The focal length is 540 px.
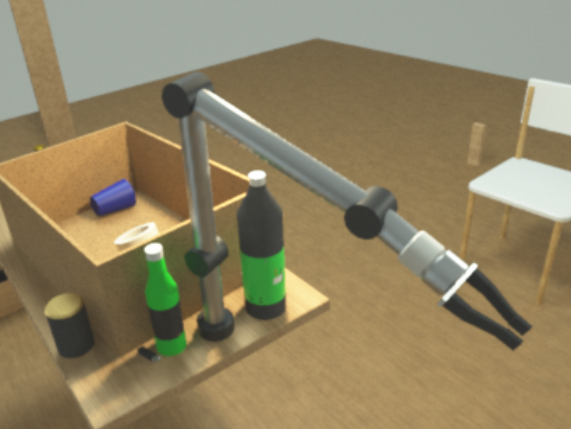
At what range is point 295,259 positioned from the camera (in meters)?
2.88

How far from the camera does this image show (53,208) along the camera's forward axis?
57.08 inches

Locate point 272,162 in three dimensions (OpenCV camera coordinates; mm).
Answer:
(-21, -78, 808)

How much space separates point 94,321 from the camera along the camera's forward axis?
1.08 m

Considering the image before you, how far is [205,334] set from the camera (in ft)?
3.46

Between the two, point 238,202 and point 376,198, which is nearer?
point 376,198

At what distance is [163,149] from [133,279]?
0.52 metres

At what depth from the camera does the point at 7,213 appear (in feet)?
4.34

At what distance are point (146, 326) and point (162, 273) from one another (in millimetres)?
160

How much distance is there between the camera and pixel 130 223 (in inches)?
57.38

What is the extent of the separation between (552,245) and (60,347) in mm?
2057

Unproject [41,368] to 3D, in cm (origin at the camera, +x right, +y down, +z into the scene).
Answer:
(-104.9, 66.1, 223.7)

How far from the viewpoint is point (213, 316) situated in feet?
3.43

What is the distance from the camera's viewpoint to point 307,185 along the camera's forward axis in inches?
31.59

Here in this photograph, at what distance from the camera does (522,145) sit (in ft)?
8.93

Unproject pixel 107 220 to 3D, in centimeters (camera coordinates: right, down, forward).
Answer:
(-49.7, 1.8, 147.4)

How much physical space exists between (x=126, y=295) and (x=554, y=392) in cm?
178.3

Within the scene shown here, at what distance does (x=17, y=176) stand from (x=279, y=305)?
776 millimetres

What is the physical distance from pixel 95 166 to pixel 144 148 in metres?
0.15
